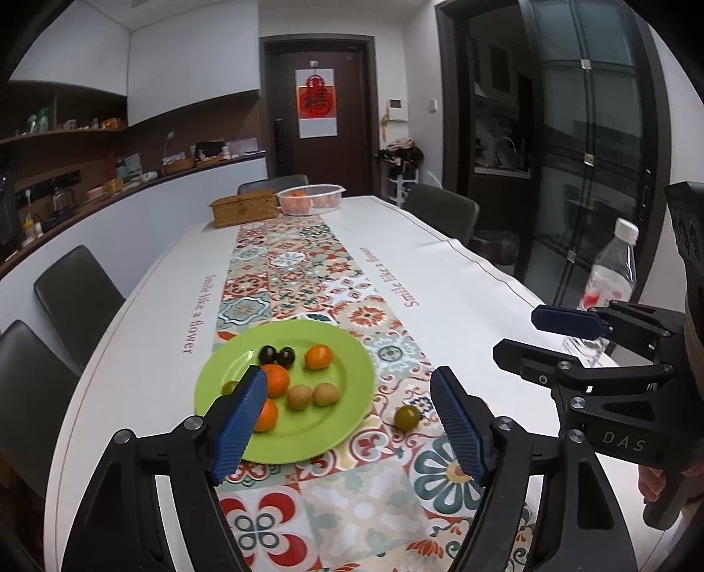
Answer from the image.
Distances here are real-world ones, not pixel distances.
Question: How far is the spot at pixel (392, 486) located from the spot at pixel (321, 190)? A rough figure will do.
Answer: From the spot at pixel (392, 486) to the spot at pixel (321, 190) it is 111 centimeters.

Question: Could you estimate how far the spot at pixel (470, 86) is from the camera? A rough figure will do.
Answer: The range from the camera to the spot at pixel (470, 86) is 134 centimeters.

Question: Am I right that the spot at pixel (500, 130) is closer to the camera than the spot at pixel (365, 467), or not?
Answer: no

